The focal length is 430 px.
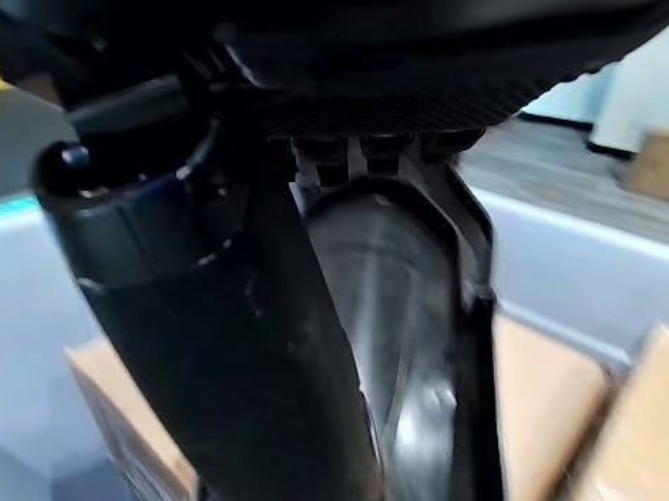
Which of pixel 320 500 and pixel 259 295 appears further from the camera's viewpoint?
pixel 320 500

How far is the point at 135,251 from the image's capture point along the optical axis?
5.3 cm

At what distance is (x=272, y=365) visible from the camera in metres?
0.067

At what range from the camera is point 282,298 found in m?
0.064

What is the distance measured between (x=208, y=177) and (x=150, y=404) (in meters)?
0.040

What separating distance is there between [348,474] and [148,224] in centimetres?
6.4

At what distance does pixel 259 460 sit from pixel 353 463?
2.1 cm

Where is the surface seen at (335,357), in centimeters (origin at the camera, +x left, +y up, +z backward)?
(0.0, -1.9, -7.6)

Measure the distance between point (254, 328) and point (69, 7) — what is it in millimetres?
42

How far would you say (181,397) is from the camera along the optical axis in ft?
0.217

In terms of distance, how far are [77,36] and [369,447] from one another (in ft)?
0.279

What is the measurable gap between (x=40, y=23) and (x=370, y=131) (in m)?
0.041

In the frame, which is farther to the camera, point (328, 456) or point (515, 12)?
point (328, 456)

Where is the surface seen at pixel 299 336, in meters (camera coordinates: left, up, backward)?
(0.006, -0.014, -0.068)

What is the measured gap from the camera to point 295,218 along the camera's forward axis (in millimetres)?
67

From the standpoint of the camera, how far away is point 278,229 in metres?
0.063

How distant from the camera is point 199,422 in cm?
6.9

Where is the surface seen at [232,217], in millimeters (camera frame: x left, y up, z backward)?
(13, 4, -57)

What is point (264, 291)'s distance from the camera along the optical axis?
0.062m

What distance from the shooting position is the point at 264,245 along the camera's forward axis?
0.061 meters
